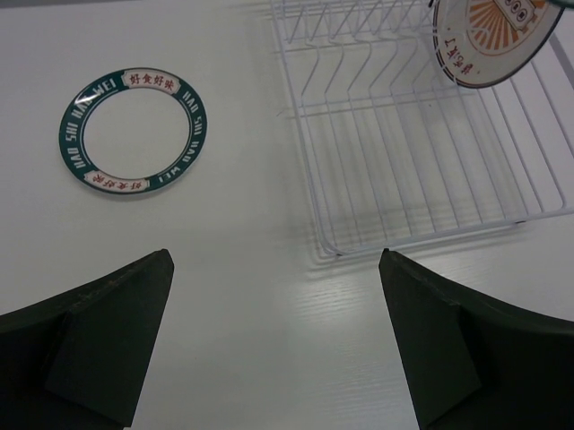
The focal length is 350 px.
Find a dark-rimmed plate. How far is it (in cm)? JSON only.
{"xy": [132, 129], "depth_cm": 44.5}
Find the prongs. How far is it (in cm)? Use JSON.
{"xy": [364, 55], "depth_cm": 50.3}
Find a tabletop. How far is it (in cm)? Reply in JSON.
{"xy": [234, 296], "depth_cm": 39.0}
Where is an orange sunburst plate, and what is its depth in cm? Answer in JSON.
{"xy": [490, 35], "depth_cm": 41.3}
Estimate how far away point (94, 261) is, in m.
0.394
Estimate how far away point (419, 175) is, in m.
0.447
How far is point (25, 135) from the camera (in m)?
0.437
